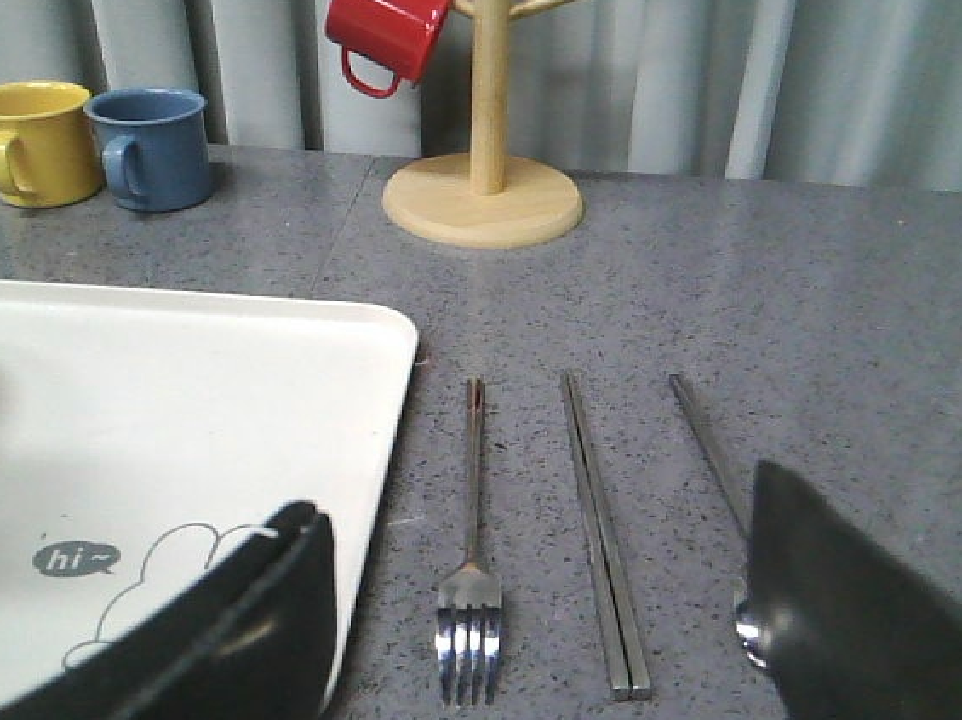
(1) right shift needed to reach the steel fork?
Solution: Nope.
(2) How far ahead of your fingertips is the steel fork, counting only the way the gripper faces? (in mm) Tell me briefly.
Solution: Approx. 177 millimetres.
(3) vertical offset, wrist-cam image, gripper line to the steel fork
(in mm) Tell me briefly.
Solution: Target offset 138 millimetres down.
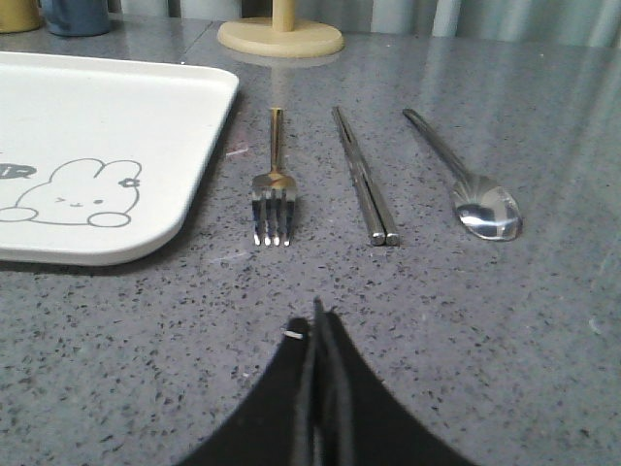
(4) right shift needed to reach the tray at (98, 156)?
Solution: Nope.
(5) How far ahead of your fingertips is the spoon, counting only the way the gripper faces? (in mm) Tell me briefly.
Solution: Approx. 186 millimetres.
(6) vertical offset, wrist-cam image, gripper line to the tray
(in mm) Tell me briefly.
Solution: Target offset 4 millimetres up.
